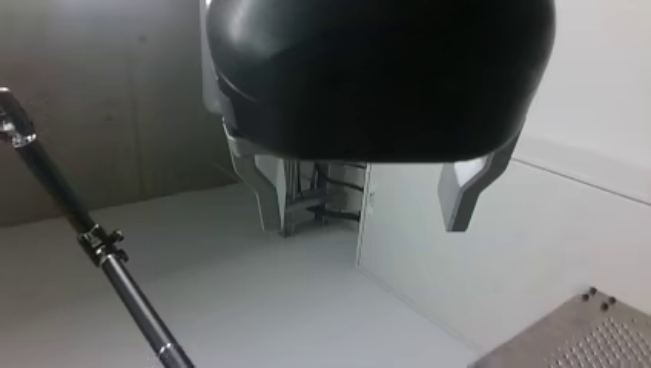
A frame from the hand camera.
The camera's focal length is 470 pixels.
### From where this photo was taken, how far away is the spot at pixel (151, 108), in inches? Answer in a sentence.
The spot at pixel (151, 108) sits 91.6 in from the camera.

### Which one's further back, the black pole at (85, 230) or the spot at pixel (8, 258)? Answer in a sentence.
When the black pole at (85, 230) and the spot at pixel (8, 258) are compared by camera distance, the farther is the spot at pixel (8, 258).

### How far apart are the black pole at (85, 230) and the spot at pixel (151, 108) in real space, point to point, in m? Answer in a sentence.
A straight line from the black pole at (85, 230) to the spot at pixel (151, 108) would be 1.761 m long.

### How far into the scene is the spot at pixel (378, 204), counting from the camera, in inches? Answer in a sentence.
The estimated depth of the spot at pixel (378, 204) from the camera is 71.3 in.

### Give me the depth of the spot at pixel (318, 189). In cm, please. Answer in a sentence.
The z-distance from the camera to the spot at pixel (318, 189) is 224.6 cm.

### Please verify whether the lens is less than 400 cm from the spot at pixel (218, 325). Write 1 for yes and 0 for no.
1

